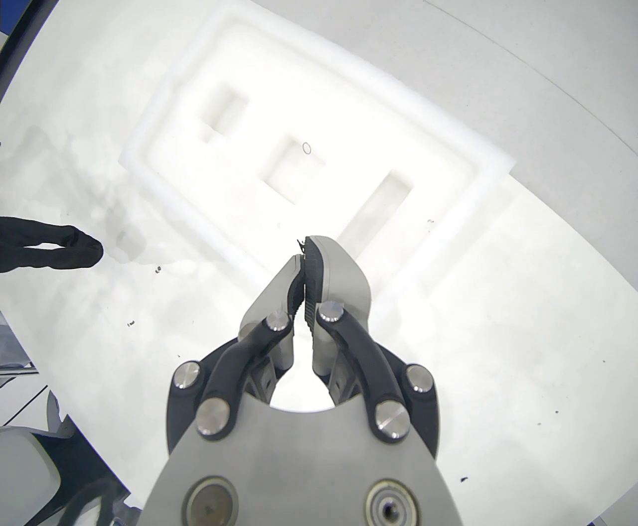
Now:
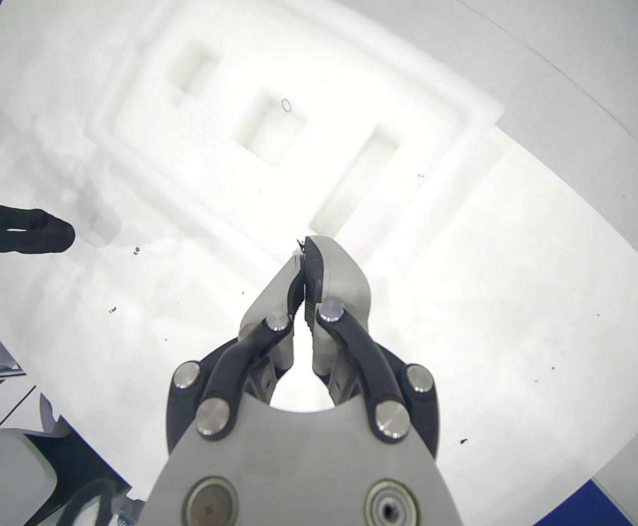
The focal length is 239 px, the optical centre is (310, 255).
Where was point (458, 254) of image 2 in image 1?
[466, 294]
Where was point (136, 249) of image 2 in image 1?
[158, 268]
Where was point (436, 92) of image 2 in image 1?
[449, 142]
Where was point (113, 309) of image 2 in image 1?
[132, 322]
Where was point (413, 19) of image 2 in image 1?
[432, 48]
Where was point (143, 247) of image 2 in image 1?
[165, 266]
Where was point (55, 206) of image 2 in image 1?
[85, 222]
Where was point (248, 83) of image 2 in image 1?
[273, 125]
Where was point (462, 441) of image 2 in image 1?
[463, 479]
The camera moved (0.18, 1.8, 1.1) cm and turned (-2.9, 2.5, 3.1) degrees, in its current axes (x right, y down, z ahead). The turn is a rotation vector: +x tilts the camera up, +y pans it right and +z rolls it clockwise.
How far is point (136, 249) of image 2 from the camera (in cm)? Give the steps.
Match in image 1: (158, 268)
Lens distortion: small
Corrected for the turn = (158, 268) rotated by (2.9, -2.5, -3.1) degrees = (144, 265)
Parallax in y = 265 - 249 = 16 px
Pixels from centre = 265 - 255 = 10 px
Depth = (focal length * move down - pixels from centre * move ahead) / parallax = (239 * 1.8 - 10 * 1.1) / 16 = (430.2 - 11) / 16 = 419.2 / 16 = 26.2 cm
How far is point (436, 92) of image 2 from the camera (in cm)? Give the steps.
Match in image 1: (449, 142)
Lens distortion: too large to triangulate
Depth ~ 16.5 cm
